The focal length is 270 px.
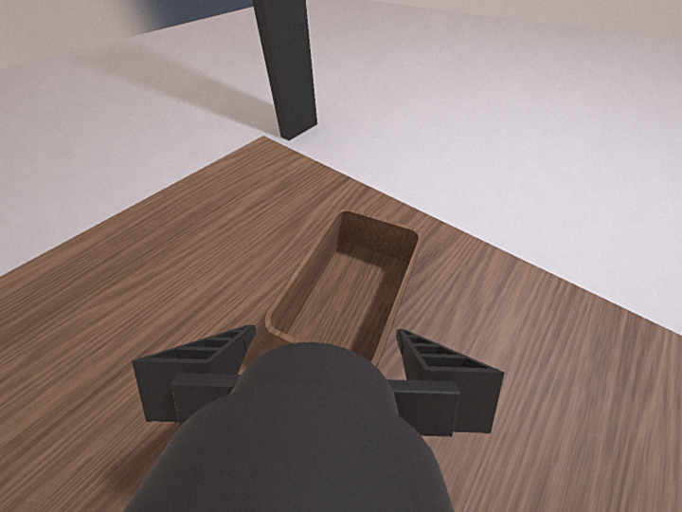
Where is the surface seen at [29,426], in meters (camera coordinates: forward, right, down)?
(0.222, -0.258, 0.141)

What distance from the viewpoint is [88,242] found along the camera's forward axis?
1.141 ft

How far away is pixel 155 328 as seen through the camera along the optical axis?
0.272 meters

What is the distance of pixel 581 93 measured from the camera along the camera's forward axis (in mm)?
1931

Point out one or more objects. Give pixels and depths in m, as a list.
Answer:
- bin (348,285): 0.293 m

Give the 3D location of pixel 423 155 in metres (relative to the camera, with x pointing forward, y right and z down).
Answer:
(1.502, 0.464, -0.559)

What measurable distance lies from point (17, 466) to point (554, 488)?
40.0 centimetres

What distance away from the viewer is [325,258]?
0.967 feet

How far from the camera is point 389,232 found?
0.287 m

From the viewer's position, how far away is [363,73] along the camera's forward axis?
7.467 feet

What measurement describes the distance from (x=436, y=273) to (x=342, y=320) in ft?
0.396

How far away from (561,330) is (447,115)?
1.894 m

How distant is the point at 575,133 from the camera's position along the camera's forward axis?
5.266 ft

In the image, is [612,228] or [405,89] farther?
[405,89]

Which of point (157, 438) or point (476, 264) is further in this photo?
point (476, 264)

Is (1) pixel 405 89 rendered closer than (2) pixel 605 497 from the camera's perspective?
No

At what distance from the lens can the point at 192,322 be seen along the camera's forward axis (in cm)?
27.5

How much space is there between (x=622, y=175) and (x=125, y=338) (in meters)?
2.014
